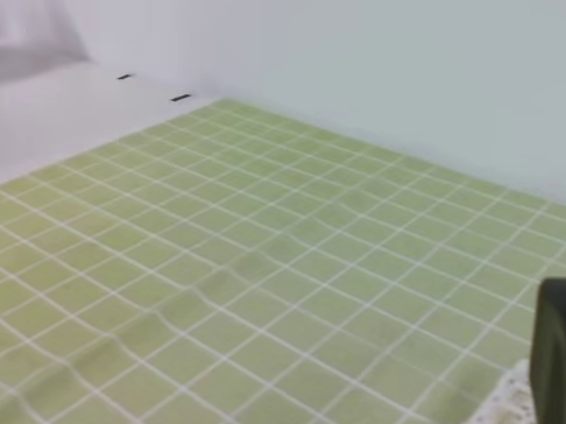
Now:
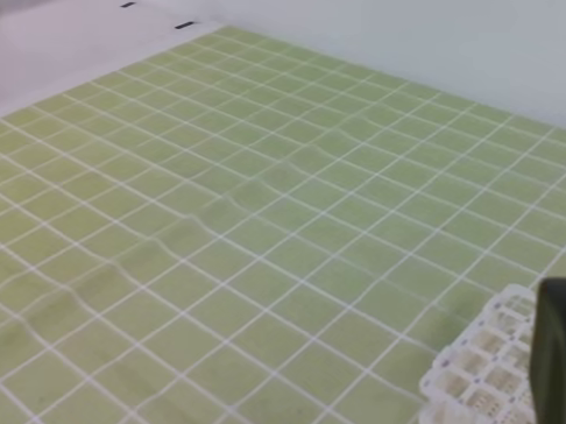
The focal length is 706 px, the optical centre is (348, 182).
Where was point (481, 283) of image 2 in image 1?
[487, 358]
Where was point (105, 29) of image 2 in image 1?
[101, 100]
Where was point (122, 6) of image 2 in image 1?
[118, 78]
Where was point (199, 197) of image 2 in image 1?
[199, 268]
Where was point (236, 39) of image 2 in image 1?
[233, 111]
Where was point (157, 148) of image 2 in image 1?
[155, 218]
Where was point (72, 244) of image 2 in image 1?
[69, 316]
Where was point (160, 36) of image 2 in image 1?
[156, 108]
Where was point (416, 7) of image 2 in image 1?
[412, 84]
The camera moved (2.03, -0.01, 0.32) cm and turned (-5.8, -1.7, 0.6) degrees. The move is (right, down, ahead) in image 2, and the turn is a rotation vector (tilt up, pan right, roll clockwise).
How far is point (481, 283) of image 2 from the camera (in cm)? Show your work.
In image 1: (487, 358)
Lens distortion: small
With the camera's turn undone = (487, 358) rotated by (5.8, 1.7, -0.6) degrees = (507, 283)
Shift in x = 507 - 481 = 26 px
Pixels from centre = 507 - 348 = 159 px
Depth = (focal length · move right - pixels from centre · move ahead) / shift = (706 · 2.03 - 159 · 0.32) / 26 = (1433.18 - 50.88) / 26 = 1382.3 / 26 = 53.2 cm
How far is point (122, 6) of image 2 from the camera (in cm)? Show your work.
In image 1: (118, 78)
Lens distortion: small
With the camera's turn undone = (118, 78) rotated by (5.8, 1.7, -0.6) degrees = (135, 7)
Shift in x = 135 - 122 = 13 px
Pixels from centre = 135 - 348 = -213 px
Depth = (focal length · move right - pixels from centre · move ahead) / shift = (706 · 2.03 - (-213) · 0.32) / 13 = (1433.18 - (-68.16)) / 13 = 1501.34 / 13 = 115.5 cm
